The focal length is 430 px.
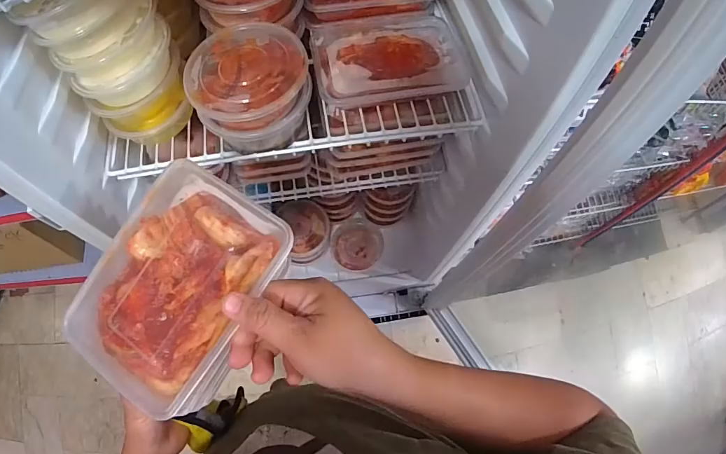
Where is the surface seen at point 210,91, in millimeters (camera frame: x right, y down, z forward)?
(-139, -126, 368)

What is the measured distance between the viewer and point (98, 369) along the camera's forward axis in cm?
25.8

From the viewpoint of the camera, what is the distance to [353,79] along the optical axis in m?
0.46

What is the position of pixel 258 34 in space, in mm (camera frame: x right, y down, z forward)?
(-98, -189, 385)

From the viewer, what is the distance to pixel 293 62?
1.230 ft

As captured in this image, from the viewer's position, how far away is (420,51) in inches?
18.60

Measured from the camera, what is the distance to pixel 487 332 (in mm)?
1388

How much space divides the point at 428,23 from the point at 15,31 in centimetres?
45.0

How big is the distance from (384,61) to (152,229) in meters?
0.32

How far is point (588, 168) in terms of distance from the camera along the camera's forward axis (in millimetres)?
302

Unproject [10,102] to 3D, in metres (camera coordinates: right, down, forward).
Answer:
(-0.302, -0.109, 0.269)

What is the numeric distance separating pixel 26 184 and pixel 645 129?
1.715ft

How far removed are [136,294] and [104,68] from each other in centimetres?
21.6

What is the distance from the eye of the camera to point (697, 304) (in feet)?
4.63

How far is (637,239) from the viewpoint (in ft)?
4.89

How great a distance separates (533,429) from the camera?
0.937ft
